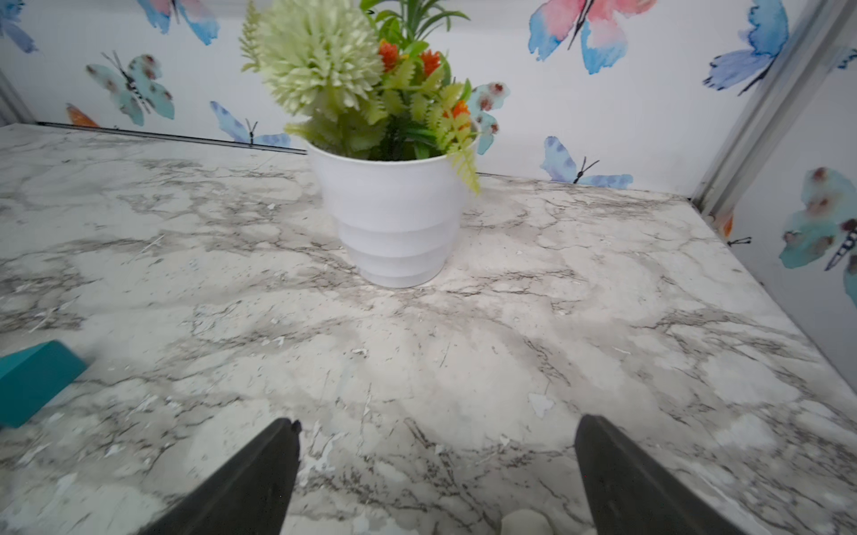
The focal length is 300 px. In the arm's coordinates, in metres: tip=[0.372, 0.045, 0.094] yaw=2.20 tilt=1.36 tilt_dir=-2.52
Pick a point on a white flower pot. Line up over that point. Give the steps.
White flower pot: pixel (393, 222)
Spot straight below the gripper: (422, 521)
Error right in the picture ≈ -0.025 m
Error up in the picture ≈ 0.132 m
Picture right, in the arm's axes = (cos(yaw), sin(yaw)) = (cos(2.20), sin(2.20)) = (-0.589, 0.808)
Picture up, in the arm's axes = (-sin(yaw), cos(yaw)) = (-0.808, -0.589)
Move = error right × picture right + error up × picture up = -0.025 × (-0.589, 0.808) + 0.132 × (-0.808, -0.589) = (-0.092, -0.098) m
Goal = tip + move = (0.372, 0.045) + (-0.092, -0.098) = (0.280, -0.053) m
Length of the move = √((-0.092)² + (-0.098)²) = 0.134 m
Lined up before moving (within 0.02 m)? 0.134 ≥ 0.02, so no
